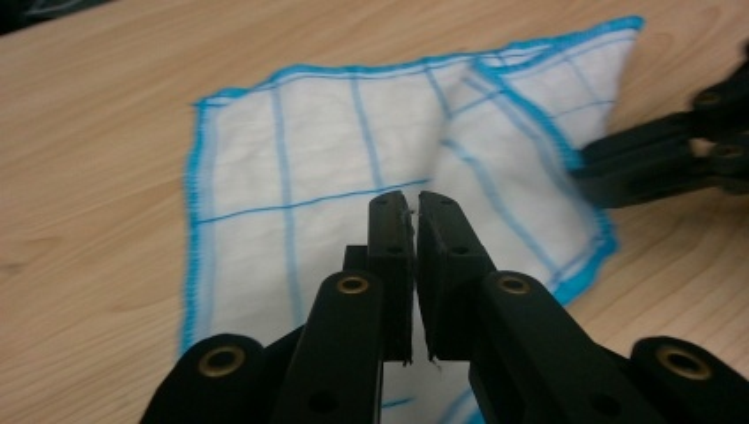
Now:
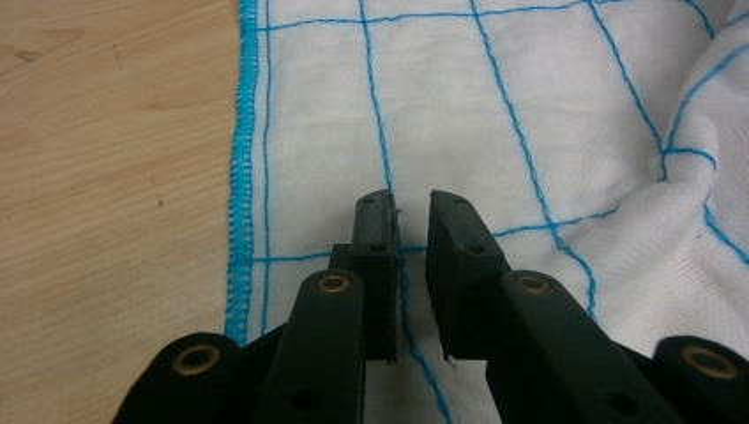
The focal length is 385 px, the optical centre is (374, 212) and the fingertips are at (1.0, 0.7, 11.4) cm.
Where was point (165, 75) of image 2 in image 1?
[126, 276]
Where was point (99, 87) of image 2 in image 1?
[72, 293]
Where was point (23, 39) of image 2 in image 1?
[11, 252]
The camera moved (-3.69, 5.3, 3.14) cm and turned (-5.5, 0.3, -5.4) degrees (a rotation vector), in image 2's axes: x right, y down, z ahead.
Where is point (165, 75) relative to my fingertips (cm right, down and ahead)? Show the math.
Same point in image 1: (126, 276)
Lens distortion: small
Corrected for the turn = (126, 276) rotated by (5.5, -0.3, 5.4) degrees = (122, 215)
Disparity in y = 215 - 75 = 140 px
Pixels from centre = 215 - 212 = 3 px
Depth = (focal length * move down - pixels from centre * move ahead) / disparity = (385 * 5.3 - 3 * 3.14) / 140 = (2040.5 - 9.42) / 140 = 2031.08 / 140 = 14.5 cm
Right of the camera = (x - centre x) * depth / focal length = (165 - 374) * 14.5 / 385 = -7.9 cm
Down from the camera = (y - centre y) * depth / focal length = (75 - 212) * 14.5 / 385 = -5.2 cm
Offset = (right, down, depth) - fingertips = (-7.9, -5.2, 14.5) - (1.0, 0.7, 11.4) = (-8.9, -5.9, 3.1) cm
Would closing now pinch that exact spot? no
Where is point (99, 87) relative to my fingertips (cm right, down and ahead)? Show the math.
Same point in image 1: (72, 293)
Lens distortion: small
Corrected for the turn = (72, 293) rotated by (5.5, -0.3, 5.4) degrees = (68, 227)
Disparity in y = 227 - 87 = 140 px
Pixels from centre = 227 - 212 = 15 px
Depth = (focal length * move down - pixels from centre * move ahead) / disparity = (385 * 5.3 - 15 * 3.14) / 140 = (2040.5 - 47.1) / 140 = 1993.4 / 140 = 14.2 cm
Right of the camera ~ -10.3 cm
Down from the camera ~ -4.7 cm
Offset = (right, down, depth) - fingertips = (-10.3, -4.7, 14.2) - (1.0, 0.7, 11.4) = (-11.3, -5.4, 2.8) cm
Would closing now pinch that exact spot? no
